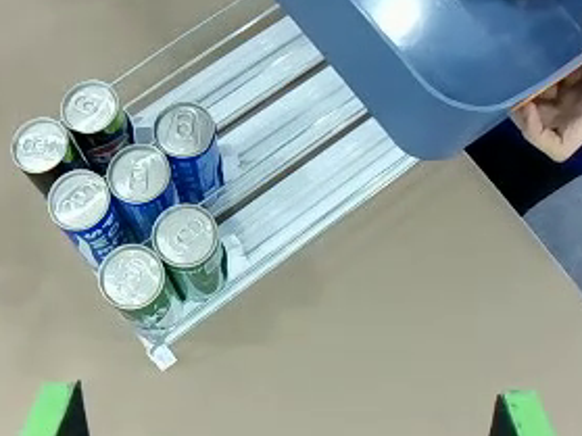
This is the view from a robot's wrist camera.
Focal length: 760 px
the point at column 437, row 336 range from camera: 698 millimeters
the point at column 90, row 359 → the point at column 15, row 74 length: 328 millimeters
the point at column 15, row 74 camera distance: 780 millimeters
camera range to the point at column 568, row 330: 702 millimeters
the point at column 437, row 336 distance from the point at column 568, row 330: 135 millimeters
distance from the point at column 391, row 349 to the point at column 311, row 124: 239 millimeters
